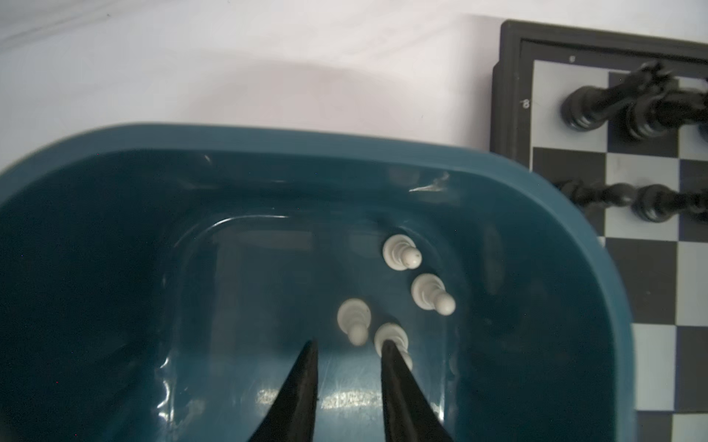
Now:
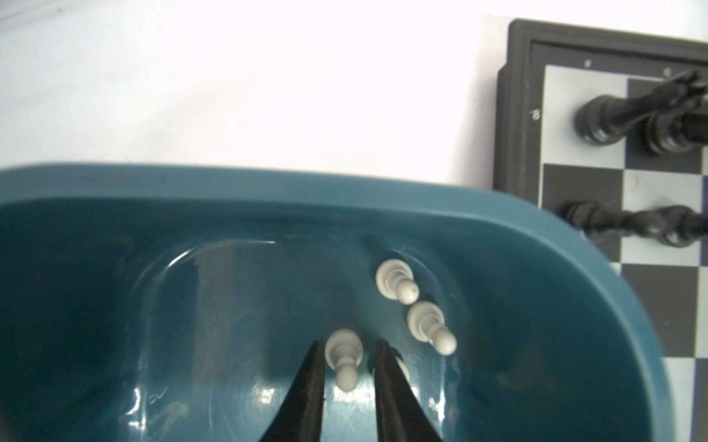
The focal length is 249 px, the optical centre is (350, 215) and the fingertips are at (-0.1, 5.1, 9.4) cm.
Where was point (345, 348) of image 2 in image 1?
[356, 312]
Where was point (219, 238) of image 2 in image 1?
[242, 213]
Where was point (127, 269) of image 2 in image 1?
[165, 238]
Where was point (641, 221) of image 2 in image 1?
[616, 192]
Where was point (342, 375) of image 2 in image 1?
[354, 334]
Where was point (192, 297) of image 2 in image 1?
[217, 266]
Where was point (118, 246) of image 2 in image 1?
[160, 210]
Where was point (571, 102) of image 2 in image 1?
[557, 92]
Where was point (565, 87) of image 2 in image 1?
[551, 80]
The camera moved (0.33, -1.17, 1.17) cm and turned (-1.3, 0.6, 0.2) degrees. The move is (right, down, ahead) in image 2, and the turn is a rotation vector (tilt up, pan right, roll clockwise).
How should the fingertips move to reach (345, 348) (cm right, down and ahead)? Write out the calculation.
Match in image 1: (356, 312)
Lens distortion: small
Corrected for the turn = (356, 312) rotated by (1.3, -0.6, -0.2) degrees = (354, 306)
Disparity in y = 306 - 348 = -42 px
Pixels from centre = 306 - 215 = 91 px
Depth = (focal length · move down - pixels from centre · move ahead) / disparity = (249 · (-1.17) - 91 · 1.17) / (-42) = (-291.33 - 106.47) / (-42) = -397.8 / (-42) = 9.5 cm
Right of the camera ≈ -0.2 cm
Down from the camera ≈ 4.8 cm
Offset = (right, down, depth) - fingertips = (-0.2, 4.8, 9.5) - (-0.1, 5.1, 9.4) = (-0.1, -0.3, 0.1) cm
If I closed now, would that point be between the fingertips? yes
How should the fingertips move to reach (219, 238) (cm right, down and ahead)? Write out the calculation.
Match in image 1: (242, 213)
Lens distortion: small
Corrected for the turn = (242, 213) rotated by (1.3, -0.6, -0.2) degrees = (239, 208)
Disparity in y = 208 - 238 = -30 px
Pixels from centre = 208 - 215 = -7 px
Depth = (focal length · move down - pixels from centre · move ahead) / disparity = (249 · (-1.17) - (-7) · 1.17) / (-30) = (-291.33 - (-8.19)) / (-30) = -283.14 / (-30) = 9.4 cm
Right of the camera = (x - centre x) · depth / focal length = (219 - 350) · 9.4 / 249 = -4.9 cm
Down from the camera = (y - centre y) · depth / focal length = (238 - 215) · 9.4 / 249 = 0.9 cm
Offset = (right, down, depth) - fingertips = (-4.9, 0.9, 9.4) - (-0.1, 5.1, 9.4) = (-4.8, -4.2, 0.0) cm
If I closed now, would that point be between the fingertips? no
